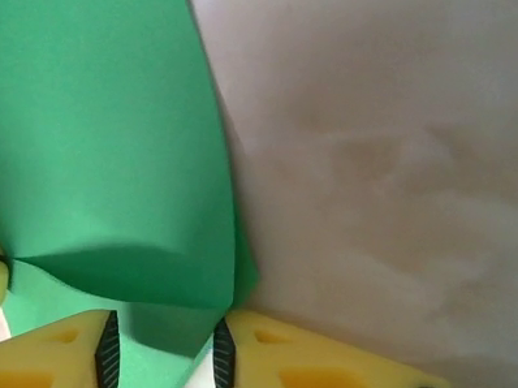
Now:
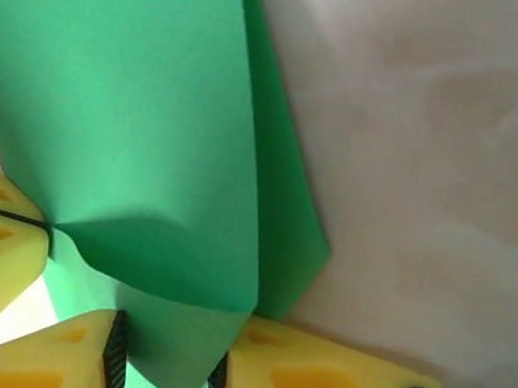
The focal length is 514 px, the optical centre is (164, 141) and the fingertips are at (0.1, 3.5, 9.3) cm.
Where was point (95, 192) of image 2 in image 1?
[55, 225]
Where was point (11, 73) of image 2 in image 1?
out of view
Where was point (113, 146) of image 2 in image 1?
[73, 184]
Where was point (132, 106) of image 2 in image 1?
[88, 153]
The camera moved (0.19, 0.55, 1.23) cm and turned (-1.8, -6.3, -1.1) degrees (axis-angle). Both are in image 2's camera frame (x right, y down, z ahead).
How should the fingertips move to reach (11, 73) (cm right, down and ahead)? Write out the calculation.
Same point in image 1: out of view, so can't triangulate
Estimated depth: about 12.2 cm
Right of the camera = (x - centre x) * depth / focal length = (11 - 164) * 12.2 / 514 = -3.6 cm
Down from the camera = (y - centre y) * depth / focal length = (73 - 141) * 12.2 / 514 = -1.6 cm
Offset = (right, down, depth) - fingertips = (-3.6, -1.6, 12.2) - (0.1, 3.5, 9.3) = (-3.7, -5.1, 2.9) cm
Would closing now pinch that exact spot? no
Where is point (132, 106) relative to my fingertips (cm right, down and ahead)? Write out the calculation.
Same point in image 1: (88, 153)
Lens distortion: small
Corrected for the turn = (88, 153) rotated by (1.8, 6.3, 1.1) degrees = (145, 136)
Disparity in y = 136 - 106 = 30 px
Pixels from centre = 136 - 141 = -5 px
Depth = (focal length * move down - pixels from centre * move ahead) / disparity = (514 * 0.55 - (-5) * 1.23) / 30 = (282.7 - (-6.15)) / 30 = 288.85 / 30 = 9.6 cm
Right of the camera = (x - centre x) * depth / focal length = (132 - 164) * 9.6 / 514 = -0.6 cm
Down from the camera = (y - centre y) * depth / focal length = (106 - 141) * 9.6 / 514 = -0.7 cm
Offset = (right, down, depth) - fingertips = (-0.6, -0.7, 9.6) - (0.1, 3.5, 9.3) = (-0.7, -4.2, 0.3) cm
Would closing now pinch that exact spot? no
